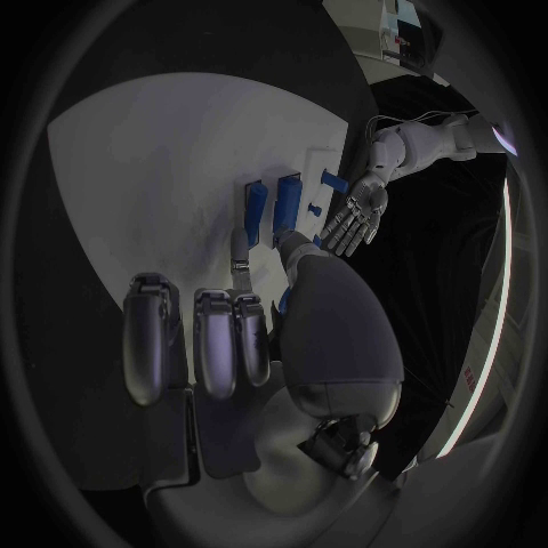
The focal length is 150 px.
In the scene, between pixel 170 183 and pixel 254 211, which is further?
pixel 254 211

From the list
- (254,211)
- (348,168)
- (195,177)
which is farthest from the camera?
(348,168)

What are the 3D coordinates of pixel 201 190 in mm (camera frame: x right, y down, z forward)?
(-50, -48, 99)

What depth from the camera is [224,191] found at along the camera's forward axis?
115mm

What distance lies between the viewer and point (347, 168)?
37.5 cm

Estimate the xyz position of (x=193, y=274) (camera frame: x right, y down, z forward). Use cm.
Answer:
(-6.8, 0.1, 12.6)

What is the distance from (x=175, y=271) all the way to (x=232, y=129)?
0.323 feet

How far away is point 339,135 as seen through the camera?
0.233 metres

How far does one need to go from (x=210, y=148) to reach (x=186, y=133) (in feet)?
0.067

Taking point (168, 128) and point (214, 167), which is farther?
point (214, 167)

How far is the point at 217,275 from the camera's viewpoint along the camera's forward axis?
15.2 centimetres

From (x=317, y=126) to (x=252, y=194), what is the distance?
0.152 metres

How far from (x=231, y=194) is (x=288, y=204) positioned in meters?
0.055

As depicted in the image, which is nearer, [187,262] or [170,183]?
[170,183]

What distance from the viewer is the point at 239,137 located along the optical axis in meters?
0.102

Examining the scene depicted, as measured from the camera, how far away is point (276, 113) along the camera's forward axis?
116 millimetres

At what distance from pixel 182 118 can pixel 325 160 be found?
235 mm

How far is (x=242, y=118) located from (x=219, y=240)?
8.6 cm

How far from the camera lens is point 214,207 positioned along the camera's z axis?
0.114 meters

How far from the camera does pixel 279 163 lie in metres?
0.150

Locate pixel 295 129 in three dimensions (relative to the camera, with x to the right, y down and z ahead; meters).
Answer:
(0.029, -0.131, 0.145)

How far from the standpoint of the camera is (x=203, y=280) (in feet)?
0.455

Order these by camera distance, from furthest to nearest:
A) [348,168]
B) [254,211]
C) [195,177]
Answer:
[348,168]
[254,211]
[195,177]
